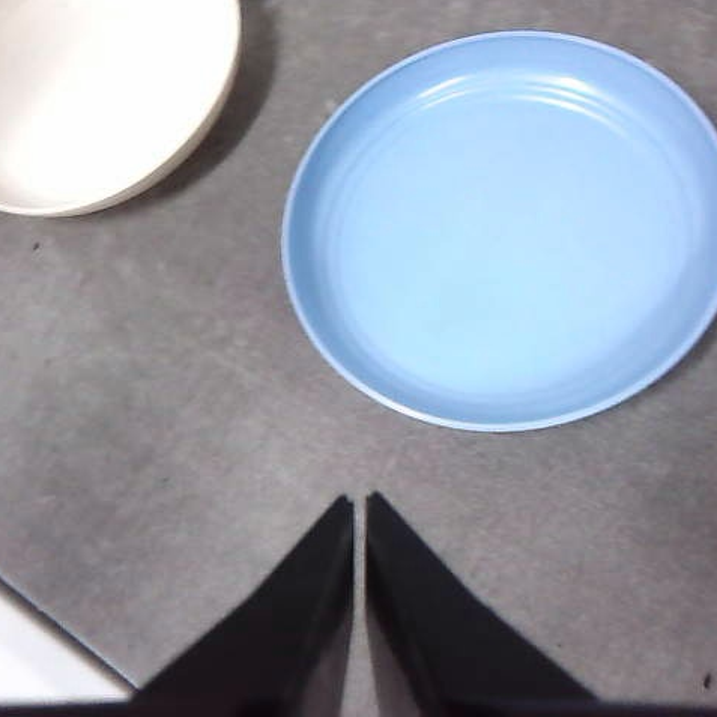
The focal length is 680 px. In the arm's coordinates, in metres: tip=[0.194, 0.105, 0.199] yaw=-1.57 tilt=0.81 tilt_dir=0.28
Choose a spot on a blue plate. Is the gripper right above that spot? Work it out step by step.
Blue plate: at (513, 230)
Going straight down, the gripper lands at: (472, 589)
Offset right in the picture: about 0.030 m
Offset up in the picture: about 0.161 m
Picture right, in the arm's axes = (cos(yaw), sin(yaw)) = (cos(-1.57), sin(-1.57)) = (0.001, -1.000)
Picture up, in the arm's axes = (-sin(yaw), cos(yaw)) = (1.000, 0.001)
Move = offset right * picture right + offset up * picture up = 0.030 * (0.001, -1.000) + 0.161 * (1.000, 0.001) = (0.161, -0.030) m
Target = tip + move = (0.194, 0.105) + (0.161, -0.030) = (0.355, 0.075) m
Length of the move = sqrt(0.161^2 + (-0.030)^2) = 0.164 m
Lined up (within 0.02 m)? 0.164 >= 0.02, so no
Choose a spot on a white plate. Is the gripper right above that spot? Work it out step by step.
White plate: at (87, 99)
Going straight down, the gripper lands at: (472, 589)
Offset right in the picture: about -0.213 m
Offset up in the picture: about 0.282 m
Picture right, in the arm's axes = (cos(yaw), sin(yaw)) = (cos(-1.57), sin(-1.57)) = (0.001, -1.000)
Picture up, in the arm's axes = (-sin(yaw), cos(yaw)) = (1.000, 0.001)
Move = offset right * picture right + offset up * picture up = -0.213 * (0.001, -1.000) + 0.282 * (1.000, 0.001) = (0.282, 0.213) m
Target = tip + move = (0.194, 0.105) + (0.282, 0.213) = (0.476, 0.318) m
Length of the move = sqrt(0.282^2 + 0.213^2) = 0.353 m
Lined up (within 0.02 m)? 0.353 >= 0.02, so no
